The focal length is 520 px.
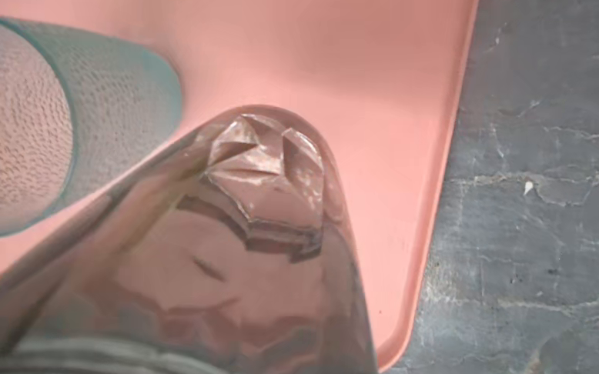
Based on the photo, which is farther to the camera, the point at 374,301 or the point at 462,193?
the point at 374,301

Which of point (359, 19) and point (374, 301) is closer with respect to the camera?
point (359, 19)

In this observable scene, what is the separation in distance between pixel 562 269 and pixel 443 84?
12.5 cm

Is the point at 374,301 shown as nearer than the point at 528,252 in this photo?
No

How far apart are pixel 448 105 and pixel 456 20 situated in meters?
0.04

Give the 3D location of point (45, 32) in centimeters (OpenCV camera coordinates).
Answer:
(-9.6, -5.7, 21.3)

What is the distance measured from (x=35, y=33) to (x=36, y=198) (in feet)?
0.19

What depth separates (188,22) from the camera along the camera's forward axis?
0.998 feet

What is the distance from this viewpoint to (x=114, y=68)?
237 millimetres

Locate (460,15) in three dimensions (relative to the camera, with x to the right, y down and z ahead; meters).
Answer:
(0.089, -0.089, 0.267)

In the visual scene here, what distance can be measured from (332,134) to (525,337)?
0.534ft

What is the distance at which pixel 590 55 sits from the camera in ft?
0.85

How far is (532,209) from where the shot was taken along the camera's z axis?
288 millimetres

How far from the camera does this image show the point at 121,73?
0.24m

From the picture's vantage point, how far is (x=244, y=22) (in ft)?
0.97

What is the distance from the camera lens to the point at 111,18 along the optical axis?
31.4cm

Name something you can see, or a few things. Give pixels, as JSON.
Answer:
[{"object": "smoky black glass", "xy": [188, 291]}]

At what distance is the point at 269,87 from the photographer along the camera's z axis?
0.30m
